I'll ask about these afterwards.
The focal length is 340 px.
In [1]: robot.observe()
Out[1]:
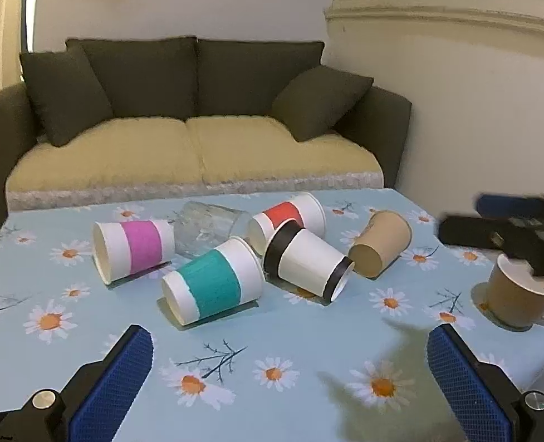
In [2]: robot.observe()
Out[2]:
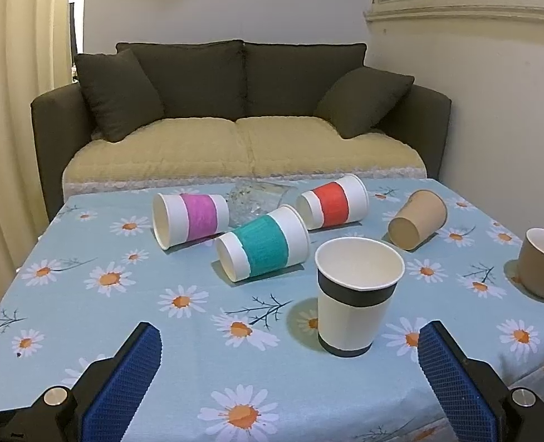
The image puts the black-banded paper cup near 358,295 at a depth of 9.5 in.
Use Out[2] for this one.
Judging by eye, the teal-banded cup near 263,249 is 14.3 in from the camera.
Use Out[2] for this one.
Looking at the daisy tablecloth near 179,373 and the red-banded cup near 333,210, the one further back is the red-banded cup.
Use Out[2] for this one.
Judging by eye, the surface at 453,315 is 13.0 in from the camera.
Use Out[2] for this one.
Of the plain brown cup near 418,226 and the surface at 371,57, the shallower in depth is the plain brown cup near 418,226.
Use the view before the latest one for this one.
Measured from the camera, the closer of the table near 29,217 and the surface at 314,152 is the table near 29,217.
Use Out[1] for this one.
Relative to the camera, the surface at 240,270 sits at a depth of 13.1 in.
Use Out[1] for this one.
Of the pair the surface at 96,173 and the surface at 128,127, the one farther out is the surface at 128,127.
